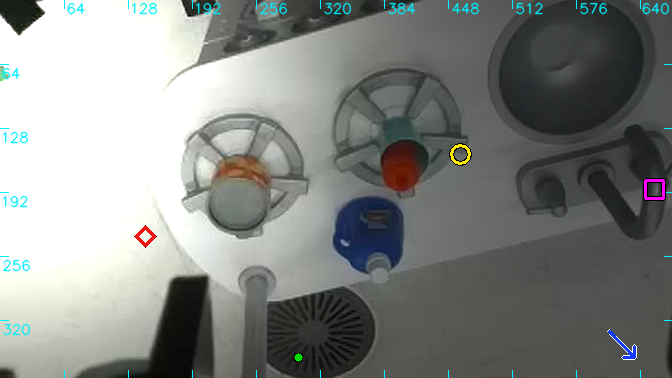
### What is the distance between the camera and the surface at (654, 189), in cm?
84.6 centimetres

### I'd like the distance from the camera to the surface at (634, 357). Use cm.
162.8 centimetres

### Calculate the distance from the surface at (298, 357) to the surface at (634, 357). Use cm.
63.6 centimetres

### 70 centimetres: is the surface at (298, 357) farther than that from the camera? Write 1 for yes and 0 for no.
1

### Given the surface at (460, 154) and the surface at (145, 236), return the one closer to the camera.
the surface at (460, 154)

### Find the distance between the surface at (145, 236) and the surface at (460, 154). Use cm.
71.4 centimetres

